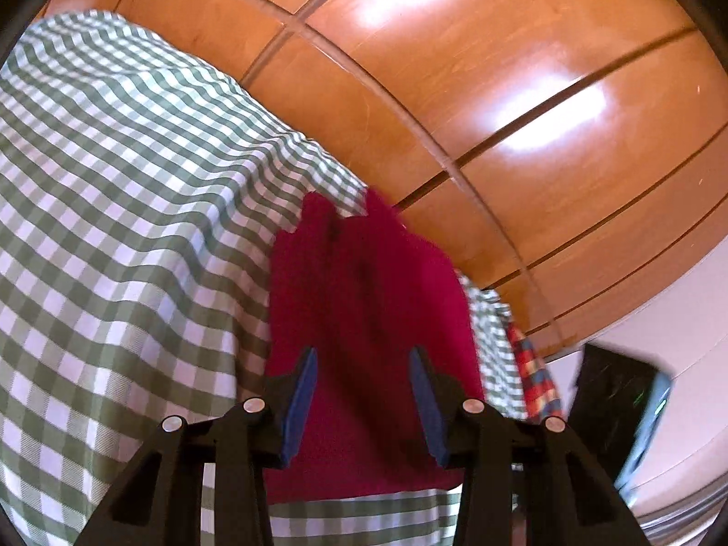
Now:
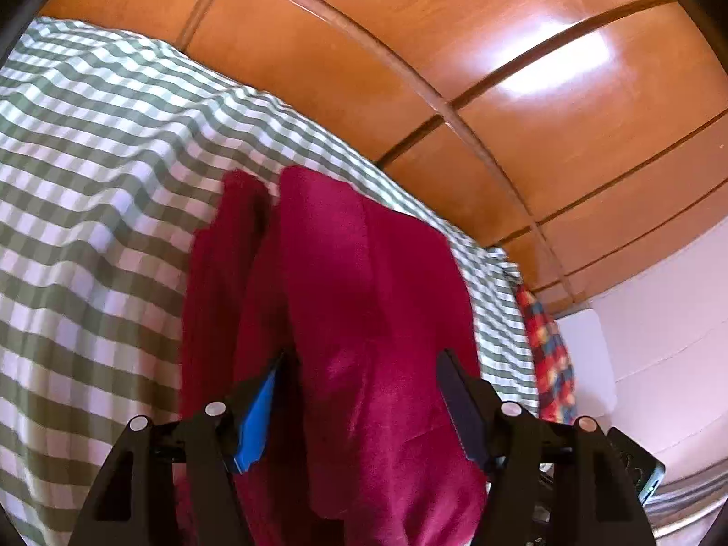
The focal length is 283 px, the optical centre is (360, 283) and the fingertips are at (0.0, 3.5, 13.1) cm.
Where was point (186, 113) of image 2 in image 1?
[262, 147]
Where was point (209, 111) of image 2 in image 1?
[278, 147]
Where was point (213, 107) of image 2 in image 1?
[280, 144]
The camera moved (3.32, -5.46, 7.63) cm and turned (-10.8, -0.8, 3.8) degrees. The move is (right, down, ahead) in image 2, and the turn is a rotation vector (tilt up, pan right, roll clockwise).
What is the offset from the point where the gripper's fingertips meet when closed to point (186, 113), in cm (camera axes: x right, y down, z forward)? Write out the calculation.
Match in image 1: (262, 147)
Lens distortion: too large to triangulate
Estimated depth ~ 18.2 cm
Right of the camera ~ -15.5 cm
Down from the camera ~ -15.1 cm
From the fingertips = (right, down, depth) - fingertips = (-15.5, -15.1, 18.2) - (0.0, 3.5, 13.1) = (-15.5, -18.6, 5.1) cm
Between the fingers? no
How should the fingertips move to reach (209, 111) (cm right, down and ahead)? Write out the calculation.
Match in image 1: (278, 147)
Lens distortion: too large to triangulate
Estimated depth ~ 20.5 cm
Right of the camera ~ -14.5 cm
Down from the camera ~ -16.6 cm
From the fingertips = (right, down, depth) - fingertips = (-14.5, -16.6, 20.5) - (0.0, 3.5, 13.1) = (-14.5, -20.1, 7.4) cm
Between the fingers? no
